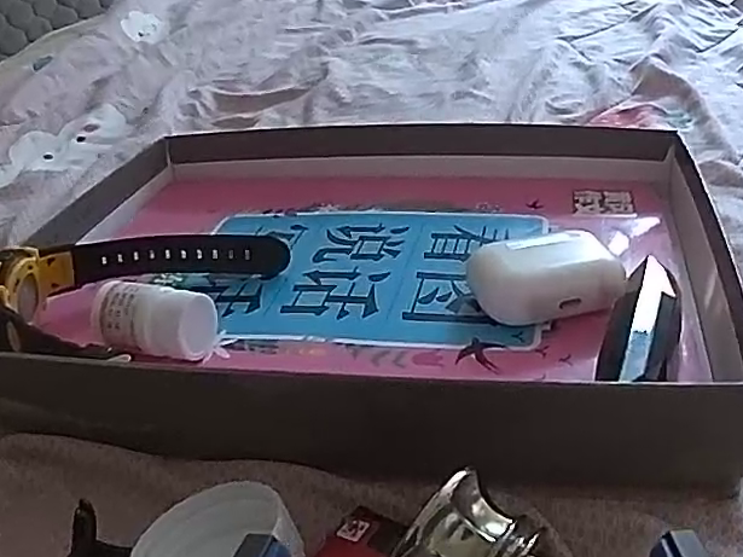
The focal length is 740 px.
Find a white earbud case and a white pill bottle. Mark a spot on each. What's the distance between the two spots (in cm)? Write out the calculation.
White earbud case: pixel (545, 276), depth ≈ 26.9 cm
White pill bottle: pixel (158, 318), depth ≈ 25.2 cm
Gap in the image plane ≈ 14.1 cm
Depth gap = 26.9 - 25.2 = 1.7 cm
Straight-line distance = √(gap in the image plane² + depth gap²) = √(14.1² + 1.7²) = 14.2 cm
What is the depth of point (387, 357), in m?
0.264
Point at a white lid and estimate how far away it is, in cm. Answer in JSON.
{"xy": [207, 551], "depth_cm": 18.9}
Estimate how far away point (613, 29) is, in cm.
68.2
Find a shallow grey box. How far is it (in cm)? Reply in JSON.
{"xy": [364, 412], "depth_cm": 21.0}
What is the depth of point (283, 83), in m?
0.570
